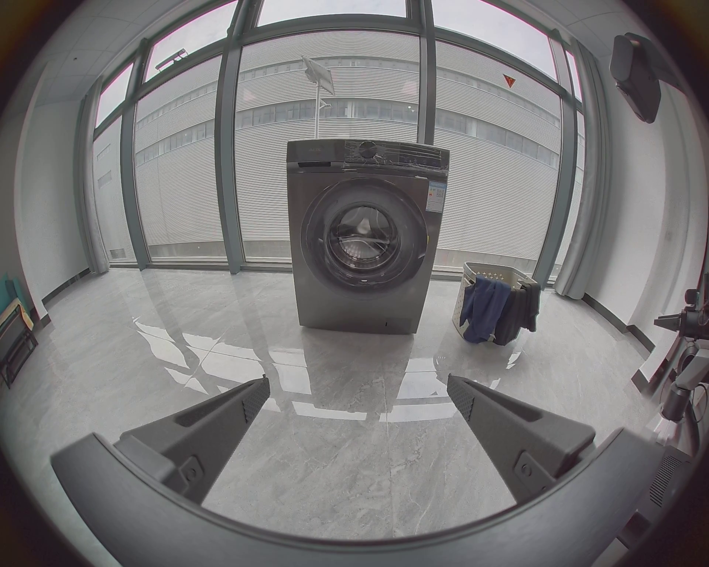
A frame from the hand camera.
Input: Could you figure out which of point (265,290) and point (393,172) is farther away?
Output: point (265,290)
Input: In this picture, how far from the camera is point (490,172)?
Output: around 1.20 metres
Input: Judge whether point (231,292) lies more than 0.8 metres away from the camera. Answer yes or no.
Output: yes
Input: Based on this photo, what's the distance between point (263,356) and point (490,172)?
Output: around 1.96 metres
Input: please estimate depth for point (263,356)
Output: around 0.76 metres
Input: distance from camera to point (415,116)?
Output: around 1.04 metres
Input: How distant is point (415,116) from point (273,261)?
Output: around 1.60 metres
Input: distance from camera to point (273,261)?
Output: around 1.60 metres
